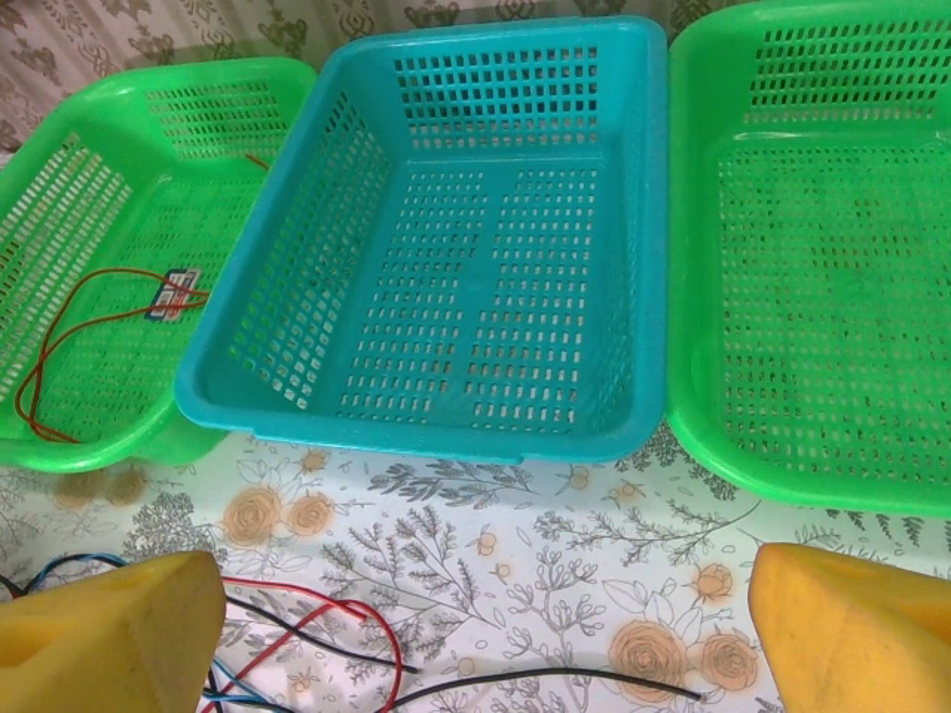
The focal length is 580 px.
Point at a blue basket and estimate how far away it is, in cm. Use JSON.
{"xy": [440, 288], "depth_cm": 45.4}
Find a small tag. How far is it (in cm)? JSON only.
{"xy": [170, 297], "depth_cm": 49.8}
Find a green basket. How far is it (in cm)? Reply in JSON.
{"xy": [137, 177], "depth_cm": 57.4}
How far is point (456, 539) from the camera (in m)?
0.354
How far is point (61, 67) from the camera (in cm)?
59.2
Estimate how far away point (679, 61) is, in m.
0.402
